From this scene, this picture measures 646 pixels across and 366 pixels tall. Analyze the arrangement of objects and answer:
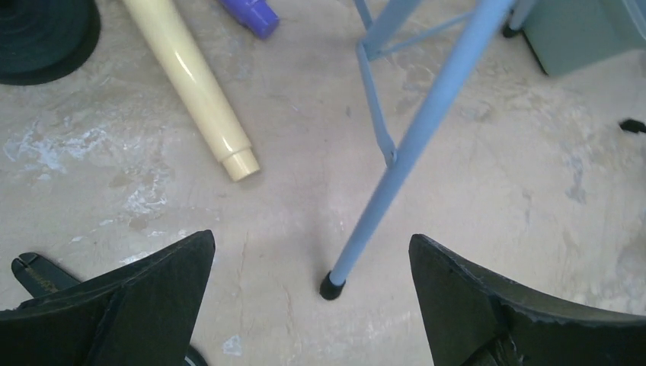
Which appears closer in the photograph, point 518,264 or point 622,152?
point 518,264

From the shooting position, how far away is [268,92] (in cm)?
30.5

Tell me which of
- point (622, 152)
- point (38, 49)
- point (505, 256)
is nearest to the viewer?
point (38, 49)

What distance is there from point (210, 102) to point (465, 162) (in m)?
0.26

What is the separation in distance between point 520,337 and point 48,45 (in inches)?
13.25

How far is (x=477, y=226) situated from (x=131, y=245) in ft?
1.08

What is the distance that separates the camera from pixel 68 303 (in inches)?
2.76

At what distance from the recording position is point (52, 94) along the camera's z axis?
25.6 cm

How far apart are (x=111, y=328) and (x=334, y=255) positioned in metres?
0.24

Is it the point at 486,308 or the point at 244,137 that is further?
the point at 244,137

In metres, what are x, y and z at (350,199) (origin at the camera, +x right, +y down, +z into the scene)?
(0.022, 0.014, 0.314)

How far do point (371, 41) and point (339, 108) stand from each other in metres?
0.07

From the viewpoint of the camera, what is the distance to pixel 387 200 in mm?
207

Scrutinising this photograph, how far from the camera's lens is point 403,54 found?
350mm

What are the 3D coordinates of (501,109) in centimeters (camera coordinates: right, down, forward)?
(20.2, -8.7, 37.8)

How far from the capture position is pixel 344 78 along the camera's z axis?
32.8cm

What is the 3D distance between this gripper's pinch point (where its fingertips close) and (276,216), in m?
0.15

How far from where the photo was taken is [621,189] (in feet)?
1.36

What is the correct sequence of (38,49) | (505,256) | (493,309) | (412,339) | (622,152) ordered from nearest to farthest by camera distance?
(493,309), (38,49), (412,339), (505,256), (622,152)

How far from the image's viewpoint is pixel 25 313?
6.0cm

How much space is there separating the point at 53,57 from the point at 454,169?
1.207ft

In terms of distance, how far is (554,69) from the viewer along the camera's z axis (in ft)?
1.26

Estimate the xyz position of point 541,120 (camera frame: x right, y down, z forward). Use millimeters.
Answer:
(258, -77, 393)

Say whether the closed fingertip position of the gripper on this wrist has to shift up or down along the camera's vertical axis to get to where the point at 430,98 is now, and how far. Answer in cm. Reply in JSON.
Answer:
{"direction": "up", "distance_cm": 6.7}

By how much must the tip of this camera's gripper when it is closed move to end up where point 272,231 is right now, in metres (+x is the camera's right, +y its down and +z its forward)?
(-0.041, 0.017, 0.142)

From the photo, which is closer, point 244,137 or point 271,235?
point 244,137

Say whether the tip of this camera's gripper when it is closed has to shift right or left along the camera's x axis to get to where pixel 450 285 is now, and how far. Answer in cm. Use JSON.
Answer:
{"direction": "right", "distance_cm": 4.5}
